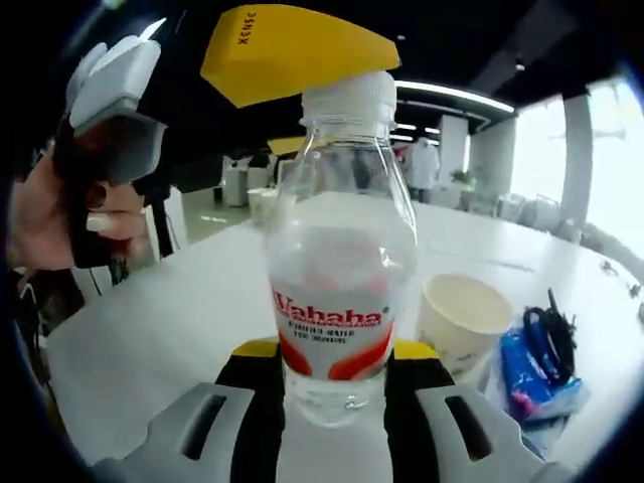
- Need the closer of point (x=475, y=157) and point (x=462, y=370) to the camera.
= point (x=462, y=370)
- For this image, determine the depth of point (x=475, y=198). (in feet) Digits only.
= 8.4
- Work out whether point (x=273, y=184) or point (x=486, y=130) is the more distant one.
= point (x=486, y=130)
- Distance of point (x=405, y=97) from the lens? (in feet) Digits only.
= 12.1
- Let me know the depth of point (x=244, y=287). (in feet) Digits only.
= 0.8
